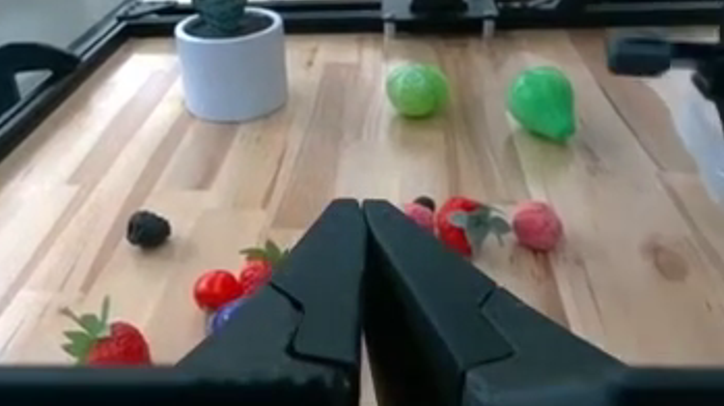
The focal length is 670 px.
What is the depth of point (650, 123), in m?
0.518
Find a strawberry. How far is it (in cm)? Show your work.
Location: (104, 342)
Opposite edges: (67, 332), (140, 332)
Size in the image = 140 - 67 = 73 px
Real size ≈ 3.4 cm
Distance = focal length × real size / size in the image = 670 × 3.4 / 73 = 31.2 cm
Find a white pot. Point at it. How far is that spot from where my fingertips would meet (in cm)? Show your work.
Where the fingertips would meet: pixel (372, 236), depth ≈ 11.0 cm
White pot: pixel (233, 69), depth ≈ 55.9 cm
Forward = object depth - fingertip depth = 55.9 - 11.0 = 44.9 cm
Right of the fingertips ≈ -7.4 cm
Down from the fingertips ≈ -6.0 cm
Total distance = √(forward² + right² + down²) = √(44.9² + (-7.4)² + (-6.0)²) = 45.9 cm
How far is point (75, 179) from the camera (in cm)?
48.9
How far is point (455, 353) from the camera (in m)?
0.061
